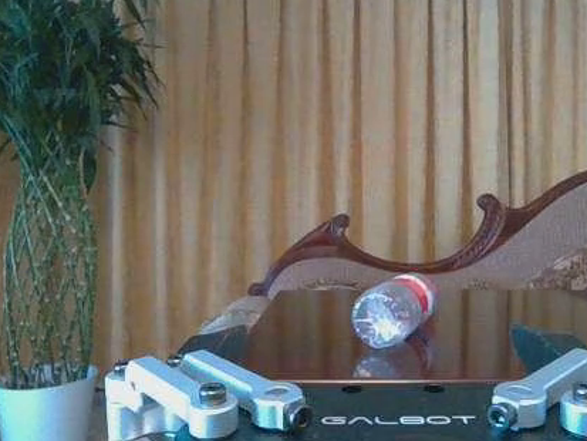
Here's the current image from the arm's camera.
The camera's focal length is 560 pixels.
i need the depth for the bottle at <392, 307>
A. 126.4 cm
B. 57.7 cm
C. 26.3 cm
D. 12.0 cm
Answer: B
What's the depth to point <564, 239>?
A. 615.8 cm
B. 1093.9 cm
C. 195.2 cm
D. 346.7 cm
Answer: C
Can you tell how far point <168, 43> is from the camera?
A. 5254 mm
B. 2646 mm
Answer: B
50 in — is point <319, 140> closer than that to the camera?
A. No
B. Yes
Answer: A
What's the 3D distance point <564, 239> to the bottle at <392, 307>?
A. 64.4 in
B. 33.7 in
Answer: A
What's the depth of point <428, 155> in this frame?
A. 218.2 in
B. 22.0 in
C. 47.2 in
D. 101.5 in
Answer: D
